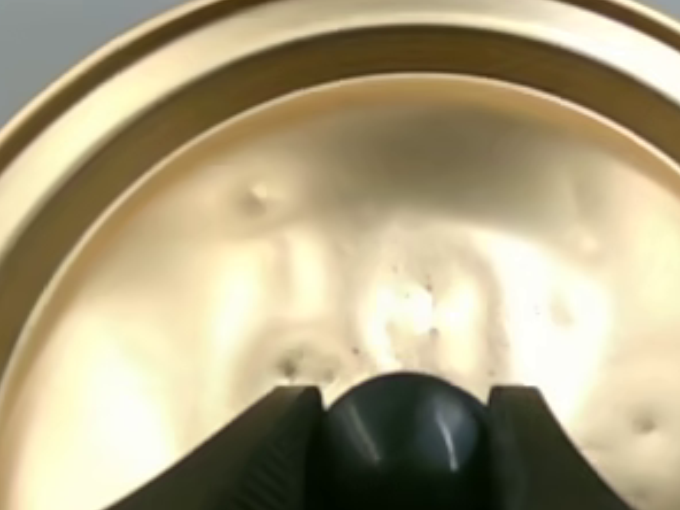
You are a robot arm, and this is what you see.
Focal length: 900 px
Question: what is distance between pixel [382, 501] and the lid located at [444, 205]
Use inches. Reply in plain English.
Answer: I get 2.2 inches.

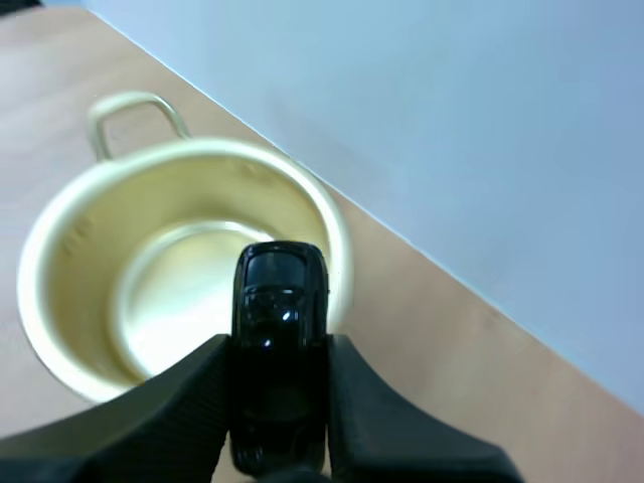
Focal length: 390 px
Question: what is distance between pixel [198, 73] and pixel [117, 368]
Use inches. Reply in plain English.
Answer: I get 10.8 inches.

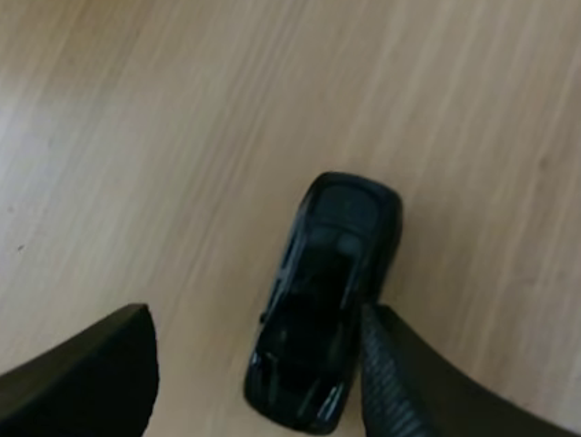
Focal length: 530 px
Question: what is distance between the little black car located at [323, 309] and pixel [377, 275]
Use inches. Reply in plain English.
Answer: I get 0.6 inches.

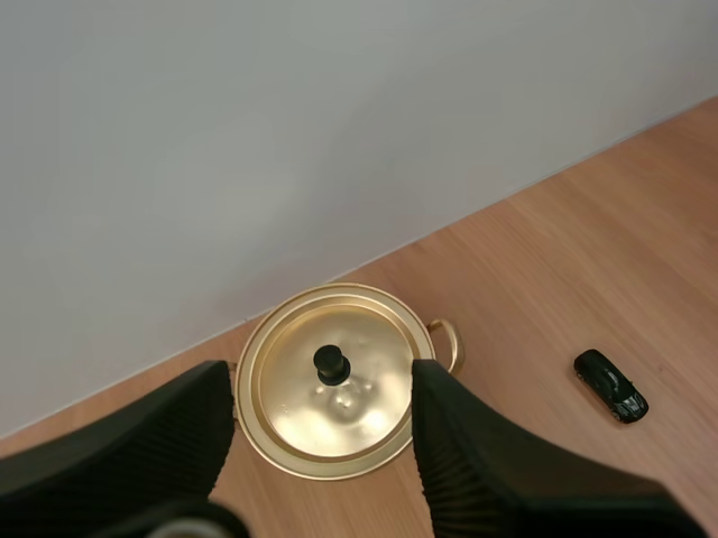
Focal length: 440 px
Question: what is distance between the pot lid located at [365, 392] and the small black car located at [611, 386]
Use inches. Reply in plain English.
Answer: I get 8.5 inches.

